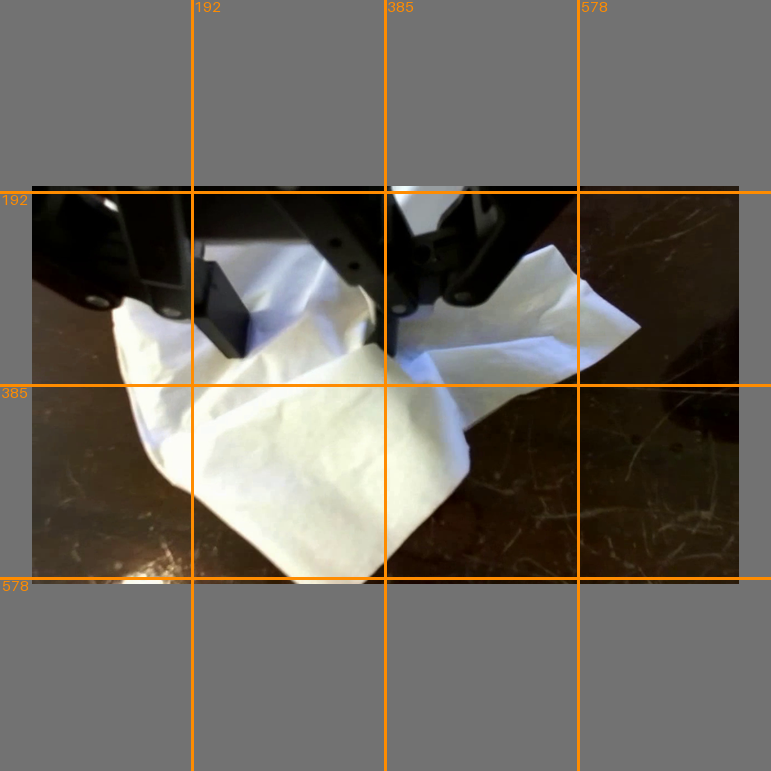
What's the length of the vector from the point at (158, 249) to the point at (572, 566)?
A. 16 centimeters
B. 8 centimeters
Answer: A
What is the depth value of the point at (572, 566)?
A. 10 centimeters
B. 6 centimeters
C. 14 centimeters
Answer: C
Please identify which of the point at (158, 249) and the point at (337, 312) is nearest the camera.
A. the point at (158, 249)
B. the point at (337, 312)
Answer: A
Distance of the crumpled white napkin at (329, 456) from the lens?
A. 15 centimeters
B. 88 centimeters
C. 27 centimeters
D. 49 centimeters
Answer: A
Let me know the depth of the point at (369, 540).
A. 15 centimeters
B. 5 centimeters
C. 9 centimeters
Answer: A
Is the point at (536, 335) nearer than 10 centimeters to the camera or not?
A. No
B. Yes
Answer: A
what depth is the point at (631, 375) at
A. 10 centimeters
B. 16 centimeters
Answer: B
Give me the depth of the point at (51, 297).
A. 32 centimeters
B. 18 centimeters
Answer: B
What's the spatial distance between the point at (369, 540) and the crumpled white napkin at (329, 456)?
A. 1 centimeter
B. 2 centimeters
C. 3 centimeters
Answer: C
